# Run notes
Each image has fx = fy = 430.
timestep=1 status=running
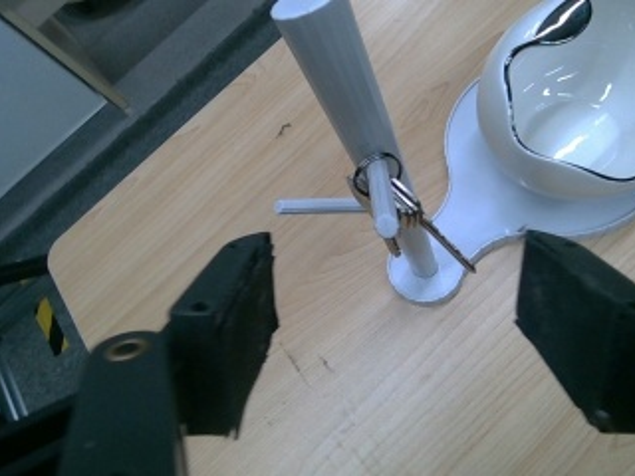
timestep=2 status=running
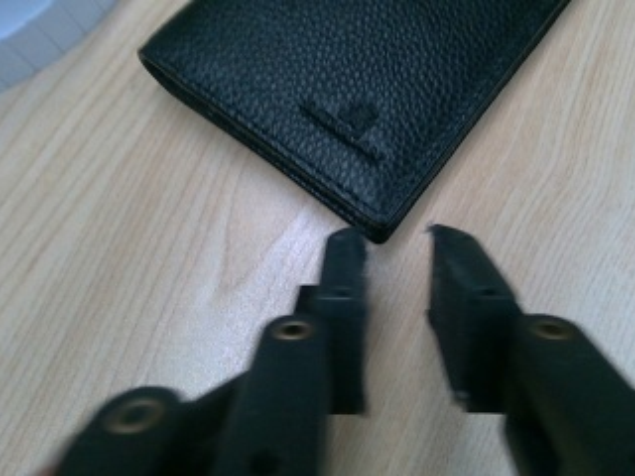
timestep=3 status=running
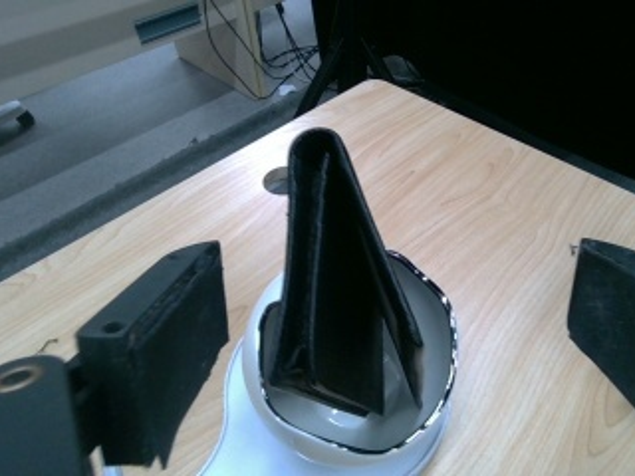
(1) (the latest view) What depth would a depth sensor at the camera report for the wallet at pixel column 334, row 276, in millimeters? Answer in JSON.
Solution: {"answer_mm": 164}
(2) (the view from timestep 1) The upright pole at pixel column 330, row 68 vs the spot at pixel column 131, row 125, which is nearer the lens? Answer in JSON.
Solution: {"answer": "upright pole at pixel column 330, row 68"}
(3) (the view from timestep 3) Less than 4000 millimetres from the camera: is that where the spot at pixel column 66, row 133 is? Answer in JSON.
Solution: {"answer": true}
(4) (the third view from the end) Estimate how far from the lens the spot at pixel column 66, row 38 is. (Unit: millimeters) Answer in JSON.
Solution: {"answer_mm": 1382}
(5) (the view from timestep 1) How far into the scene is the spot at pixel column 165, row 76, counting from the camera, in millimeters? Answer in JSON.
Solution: {"answer_mm": 1416}
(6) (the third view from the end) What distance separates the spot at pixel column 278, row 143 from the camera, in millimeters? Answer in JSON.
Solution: {"answer_mm": 427}
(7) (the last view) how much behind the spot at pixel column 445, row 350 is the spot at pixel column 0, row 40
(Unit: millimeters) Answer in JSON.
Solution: {"answer_mm": 828}
